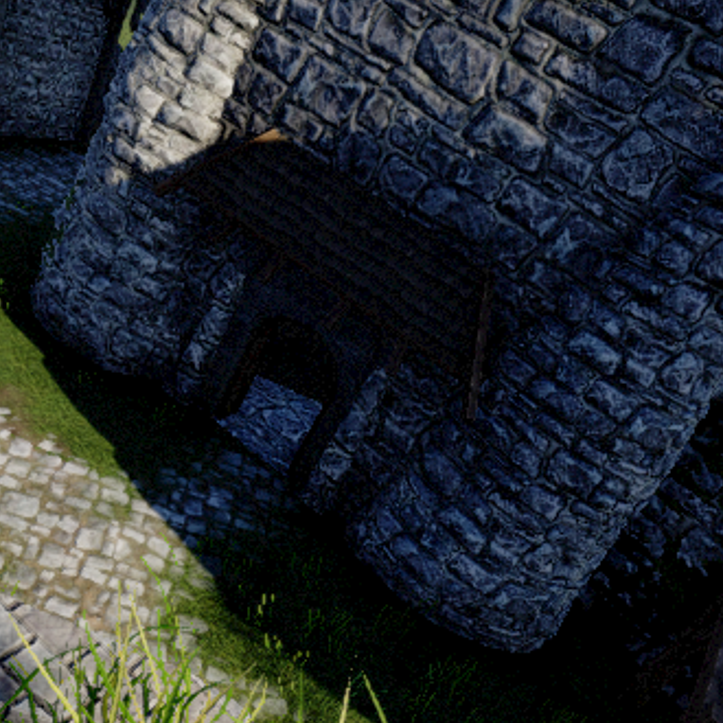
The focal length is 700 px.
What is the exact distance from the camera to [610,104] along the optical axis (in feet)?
31.0

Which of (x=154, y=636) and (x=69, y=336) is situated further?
(x=69, y=336)

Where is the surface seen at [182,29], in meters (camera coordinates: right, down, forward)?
(-2.91, -5.34, 11.37)

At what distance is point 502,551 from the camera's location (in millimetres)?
10442

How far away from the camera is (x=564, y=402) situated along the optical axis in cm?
980

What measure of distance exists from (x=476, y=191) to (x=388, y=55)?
2393mm

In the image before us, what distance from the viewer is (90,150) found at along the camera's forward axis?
12.8 meters

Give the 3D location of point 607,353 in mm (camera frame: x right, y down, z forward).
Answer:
(3262, -89, 9511)

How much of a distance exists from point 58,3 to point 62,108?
3.09m

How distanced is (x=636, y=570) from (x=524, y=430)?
4289 mm

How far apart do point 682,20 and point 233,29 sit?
651 cm

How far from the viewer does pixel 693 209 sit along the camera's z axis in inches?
363

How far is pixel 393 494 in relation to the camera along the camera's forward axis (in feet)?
38.2

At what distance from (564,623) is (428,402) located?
4745 millimetres

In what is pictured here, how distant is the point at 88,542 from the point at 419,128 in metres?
7.64

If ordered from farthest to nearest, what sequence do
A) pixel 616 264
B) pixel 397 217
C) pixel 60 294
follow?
pixel 60 294 → pixel 397 217 → pixel 616 264

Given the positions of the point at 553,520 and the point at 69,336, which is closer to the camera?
the point at 553,520

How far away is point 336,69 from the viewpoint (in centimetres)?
1087

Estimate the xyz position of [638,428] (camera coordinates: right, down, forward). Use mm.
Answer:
(3668, 903, 9489)

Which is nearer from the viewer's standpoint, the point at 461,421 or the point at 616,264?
the point at 616,264

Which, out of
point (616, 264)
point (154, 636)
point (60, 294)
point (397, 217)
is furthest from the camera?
point (60, 294)

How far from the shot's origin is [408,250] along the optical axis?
10633 mm

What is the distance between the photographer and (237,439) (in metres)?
13.3
